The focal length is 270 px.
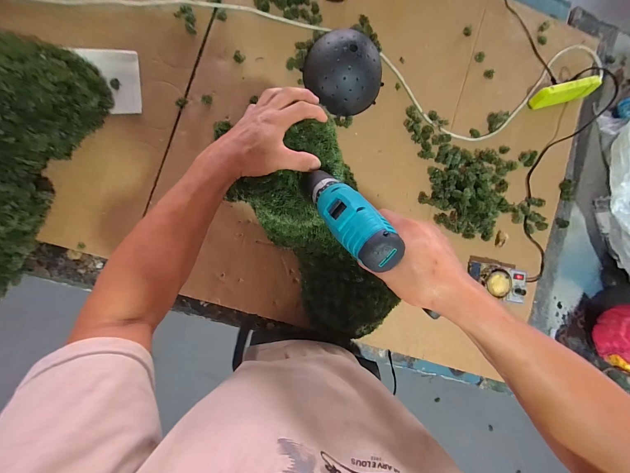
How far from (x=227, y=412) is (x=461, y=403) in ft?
5.495

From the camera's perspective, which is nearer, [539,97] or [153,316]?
[153,316]

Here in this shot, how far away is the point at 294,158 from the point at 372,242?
0.175 metres

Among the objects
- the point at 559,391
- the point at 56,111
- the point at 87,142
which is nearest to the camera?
the point at 559,391

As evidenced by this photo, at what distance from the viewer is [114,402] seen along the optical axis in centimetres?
21.6

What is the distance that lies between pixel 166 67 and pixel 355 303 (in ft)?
2.370

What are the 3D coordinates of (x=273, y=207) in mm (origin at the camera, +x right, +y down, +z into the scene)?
(-66, -46, 421)

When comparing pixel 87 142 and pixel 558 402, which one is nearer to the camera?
pixel 558 402

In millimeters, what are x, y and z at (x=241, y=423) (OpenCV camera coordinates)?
(-69, 176, 250)

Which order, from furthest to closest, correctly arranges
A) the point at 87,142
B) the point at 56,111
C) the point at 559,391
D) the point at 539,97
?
1. the point at 539,97
2. the point at 87,142
3. the point at 56,111
4. the point at 559,391

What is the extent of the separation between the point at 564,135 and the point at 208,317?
1152mm

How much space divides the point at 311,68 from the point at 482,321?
66.5 centimetres

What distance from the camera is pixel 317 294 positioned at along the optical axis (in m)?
0.572

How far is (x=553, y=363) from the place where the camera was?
0.240 m

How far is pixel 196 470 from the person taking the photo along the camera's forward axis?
0.654 ft

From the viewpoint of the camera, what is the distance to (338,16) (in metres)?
0.728

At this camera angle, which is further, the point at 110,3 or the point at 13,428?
the point at 110,3

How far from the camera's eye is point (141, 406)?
233 mm

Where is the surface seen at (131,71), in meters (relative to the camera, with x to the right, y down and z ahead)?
(-0.445, -0.401, 0.647)

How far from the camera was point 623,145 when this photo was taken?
70.0 cm

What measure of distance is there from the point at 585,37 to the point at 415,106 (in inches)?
25.24

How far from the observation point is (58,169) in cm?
62.5

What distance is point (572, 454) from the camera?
23.9 cm
